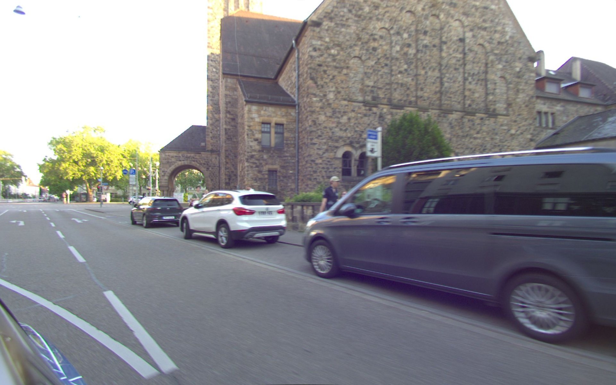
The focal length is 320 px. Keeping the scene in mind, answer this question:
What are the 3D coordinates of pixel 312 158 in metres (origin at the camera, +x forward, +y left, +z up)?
(17.43, -0.52, 1.74)

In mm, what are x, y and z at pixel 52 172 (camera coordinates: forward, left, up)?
(78226, 61375, 4565)

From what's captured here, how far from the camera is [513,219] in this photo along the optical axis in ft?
10.6

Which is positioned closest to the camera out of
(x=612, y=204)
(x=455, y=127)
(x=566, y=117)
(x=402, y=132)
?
(x=612, y=204)

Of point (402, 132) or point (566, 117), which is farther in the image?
point (566, 117)

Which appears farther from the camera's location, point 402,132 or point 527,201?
point 402,132

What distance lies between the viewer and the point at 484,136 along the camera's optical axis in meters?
20.7

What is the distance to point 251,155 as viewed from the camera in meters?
18.9

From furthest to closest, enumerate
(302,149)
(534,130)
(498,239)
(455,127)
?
(534,130)
(455,127)
(302,149)
(498,239)

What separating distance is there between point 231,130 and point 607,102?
31376mm

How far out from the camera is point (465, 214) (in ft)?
12.2

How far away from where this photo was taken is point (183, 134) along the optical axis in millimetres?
41531

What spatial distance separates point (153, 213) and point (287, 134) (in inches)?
348

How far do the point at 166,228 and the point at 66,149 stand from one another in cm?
8470

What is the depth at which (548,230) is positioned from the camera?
313 centimetres

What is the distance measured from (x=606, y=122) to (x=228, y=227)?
27.2 m

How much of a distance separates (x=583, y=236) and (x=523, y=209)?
520 mm

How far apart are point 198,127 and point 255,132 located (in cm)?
2720

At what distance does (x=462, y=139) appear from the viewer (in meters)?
20.2

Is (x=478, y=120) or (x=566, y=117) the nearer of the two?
(x=478, y=120)

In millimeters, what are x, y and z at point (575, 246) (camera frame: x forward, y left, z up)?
(2940, -2500, -495)

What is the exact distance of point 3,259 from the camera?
24.9 ft

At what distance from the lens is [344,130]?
1795 cm
